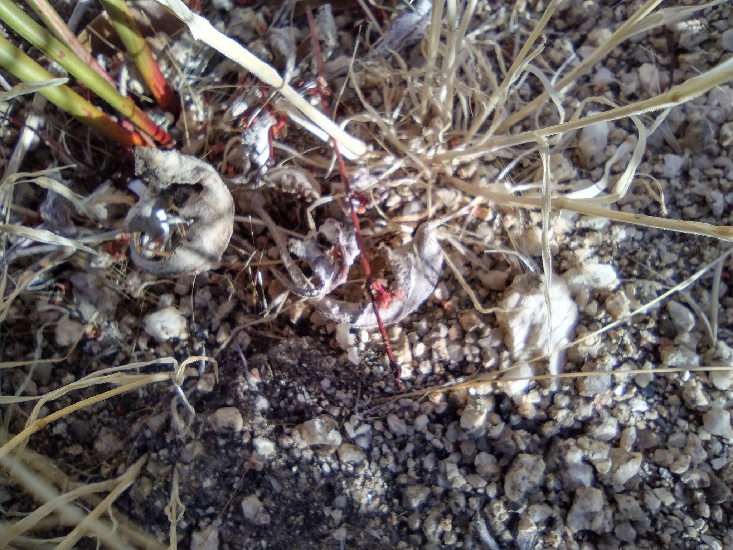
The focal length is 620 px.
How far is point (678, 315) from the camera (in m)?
0.102
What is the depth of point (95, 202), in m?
0.108
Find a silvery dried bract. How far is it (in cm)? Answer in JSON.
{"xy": [405, 289], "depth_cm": 10.2}
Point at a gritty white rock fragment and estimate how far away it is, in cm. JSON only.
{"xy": [534, 317], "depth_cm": 10.1}
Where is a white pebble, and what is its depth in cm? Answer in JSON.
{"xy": [165, 324], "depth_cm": 10.7}
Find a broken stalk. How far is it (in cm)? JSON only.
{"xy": [349, 201], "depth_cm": 10.4}
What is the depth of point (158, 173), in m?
0.100
